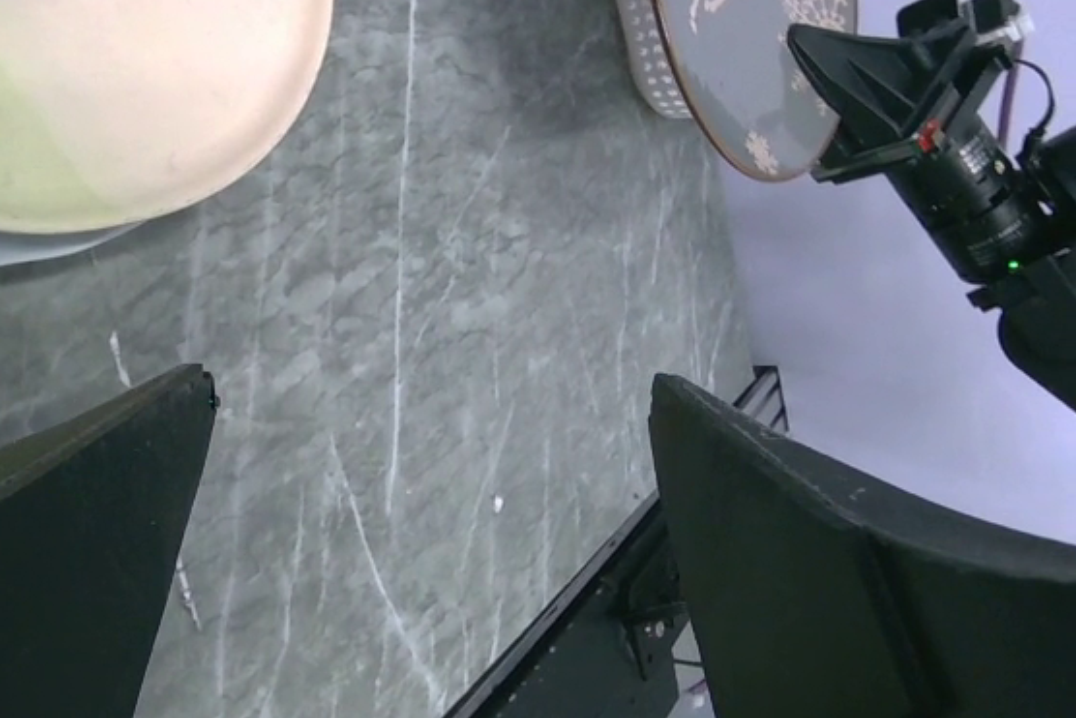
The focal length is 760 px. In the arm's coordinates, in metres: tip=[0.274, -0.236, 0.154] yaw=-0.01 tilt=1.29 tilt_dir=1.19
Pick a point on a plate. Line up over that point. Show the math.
Plate: at (86, 10)
Where the gripper would land: (88, 413)
Offset right in the image ≈ -0.041 m
Offset up in the image ≈ 0.097 m
Image right, in the arm's axes = (cos(yaw), sin(yaw)) = (cos(-0.01), sin(-0.01)) = (1.000, -0.010)
Image up, in the arm's axes = (-sin(yaw), cos(yaw)) = (0.010, 1.000)
Move = offset right · image right + offset up · image up = -0.041 · (1.000, -0.010) + 0.097 · (0.010, 1.000) = (-0.040, 0.097) m
Target = tip + move = (0.274, -0.236) + (-0.040, 0.097) = (0.234, -0.139) m
Length of the move = √((-0.040)² + 0.097²) = 0.105 m
Already lined up (within 0.02 m)? 0.105 ≥ 0.02, so no
